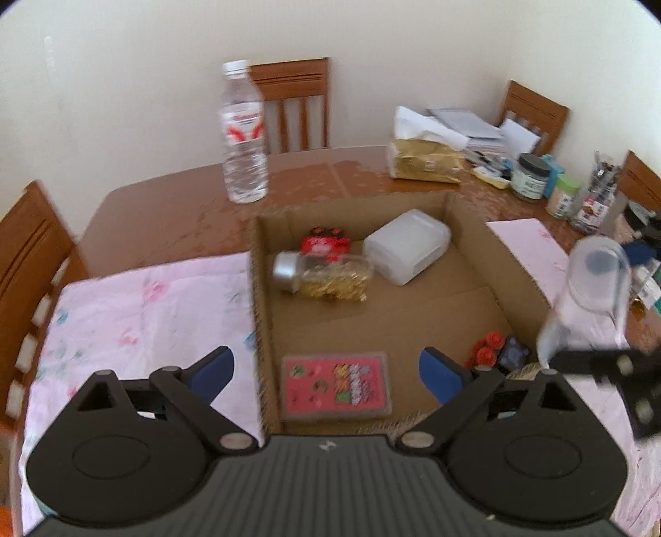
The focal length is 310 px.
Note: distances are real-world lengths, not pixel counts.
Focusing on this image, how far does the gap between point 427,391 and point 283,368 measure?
12.2cm

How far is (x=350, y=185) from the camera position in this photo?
19.50 inches

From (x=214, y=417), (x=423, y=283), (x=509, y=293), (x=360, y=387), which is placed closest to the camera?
(x=214, y=417)

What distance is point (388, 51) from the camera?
0.978 m

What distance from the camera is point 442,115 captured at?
1.128m

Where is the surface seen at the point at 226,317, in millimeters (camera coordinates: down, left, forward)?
(40, 105, 306)

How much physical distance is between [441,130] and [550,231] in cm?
25.4

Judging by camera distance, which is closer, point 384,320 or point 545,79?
point 384,320

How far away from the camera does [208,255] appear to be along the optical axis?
37.7 centimetres

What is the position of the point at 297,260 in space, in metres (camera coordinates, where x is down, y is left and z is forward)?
(-0.017, 0.028, 0.288)

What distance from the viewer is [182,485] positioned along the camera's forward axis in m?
0.042

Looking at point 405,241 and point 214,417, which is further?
point 405,241

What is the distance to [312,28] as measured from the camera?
86.0 centimetres

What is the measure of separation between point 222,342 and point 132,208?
36.1 cm

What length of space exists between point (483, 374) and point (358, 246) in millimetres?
286

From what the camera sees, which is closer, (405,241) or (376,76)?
(405,241)

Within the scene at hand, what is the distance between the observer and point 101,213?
1.527 ft

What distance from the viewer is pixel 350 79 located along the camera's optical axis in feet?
3.420

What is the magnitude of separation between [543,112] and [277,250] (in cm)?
132.3

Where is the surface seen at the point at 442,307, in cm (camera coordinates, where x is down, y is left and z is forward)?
(3.0, -11.9, 30.2)

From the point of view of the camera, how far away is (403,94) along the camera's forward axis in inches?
44.36

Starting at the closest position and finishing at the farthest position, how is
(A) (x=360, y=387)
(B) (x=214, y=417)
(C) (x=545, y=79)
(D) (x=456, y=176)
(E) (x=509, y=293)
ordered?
(B) (x=214, y=417) < (A) (x=360, y=387) < (E) (x=509, y=293) < (D) (x=456, y=176) < (C) (x=545, y=79)

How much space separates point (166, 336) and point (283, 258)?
0.148 metres
